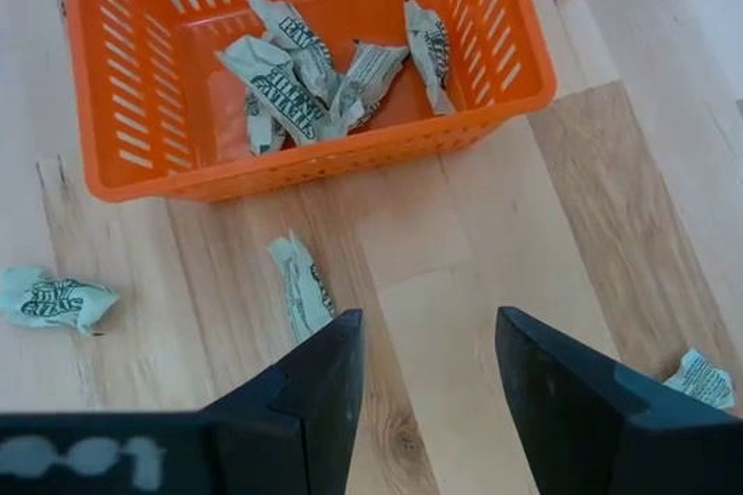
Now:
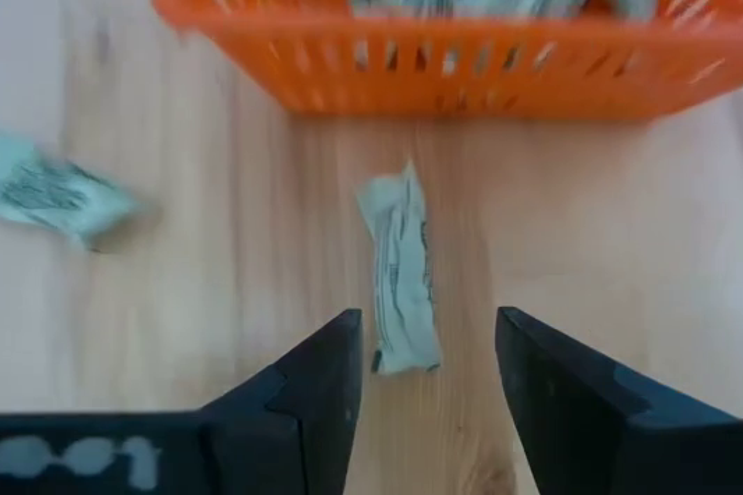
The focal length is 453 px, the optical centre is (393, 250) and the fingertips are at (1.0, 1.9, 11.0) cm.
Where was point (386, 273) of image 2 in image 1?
[294, 305]
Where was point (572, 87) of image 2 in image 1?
[402, 147]
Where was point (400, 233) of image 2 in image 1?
[297, 278]
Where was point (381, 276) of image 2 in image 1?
[291, 308]
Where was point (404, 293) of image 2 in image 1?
[311, 315]
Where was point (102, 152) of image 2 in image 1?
[85, 265]
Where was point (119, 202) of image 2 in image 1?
[106, 297]
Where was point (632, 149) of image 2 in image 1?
[460, 166]
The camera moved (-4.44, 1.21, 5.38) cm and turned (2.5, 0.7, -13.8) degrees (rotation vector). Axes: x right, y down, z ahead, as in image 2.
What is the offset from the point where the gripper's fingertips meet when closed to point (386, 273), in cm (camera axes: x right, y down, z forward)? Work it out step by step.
Match in image 1: (294, 305)
Lens distortion: small
Without the rotation = (294, 305) rotated by (-2.5, -0.7, 13.8) degrees = (275, 299)
Parallax in x = 275 − 386 = -111 px
Pixels from centre = 275 − 393 = -118 px
Depth = (focal length × move right − pixels from centre × move ahead) ÷ parallax = (453 × (-4.44) − (-118) × 5.38) ÷ (-111) = (-2011.32 − (-634.84)) ÷ (-111) = -1376.48 ÷ (-111) = 12.4 cm
Right of the camera = (x − centre x) × depth ÷ focal length = (386 − 393) × 12.4 ÷ 453 = -0.2 cm
Down from the camera = (y − centre y) × depth ÷ focal length = (273 − 250) × 12.4 ÷ 453 = 0.6 cm
Offset = (right, down, depth) − fingertips = (-0.2, 0.6, 12.4) − (1.0, 1.9, 11.0) = (-1.2, -1.3, 1.4) cm
Would the fingertips close on that exact spot? no
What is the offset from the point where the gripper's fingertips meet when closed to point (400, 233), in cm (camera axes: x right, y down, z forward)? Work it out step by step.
Match in image 1: (297, 278)
Lens distortion: small
Without the rotation = (297, 278) rotated by (-2.5, -0.7, 13.8) degrees = (285, 273)
Parallax in x = 285 − 400 = -115 px
Pixels from centre = 285 − 393 = -108 px
Depth = (focal length × move right − pixels from centre × move ahead) ÷ parallax = (453 × (-4.44) − (-108) × 5.38) ÷ (-115) = (-2011.32 − (-581.04)) ÷ (-115) = -1430.28 ÷ (-115) = 12.4 cm
Right of the camera = (x − centre x) × depth ÷ focal length = (400 − 393) × 12.4 ÷ 453 = 0.2 cm
Down from the camera = (y − centre y) × depth ÷ focal length = (233 − 250) × 12.4 ÷ 453 = -0.5 cm
Offset = (right, down, depth) − fingertips = (0.2, -0.5, 12.4) − (1.0, 1.9, 11.0) = (-0.8, -2.4, 1.4) cm
Would the fingertips close on that exact spot? no
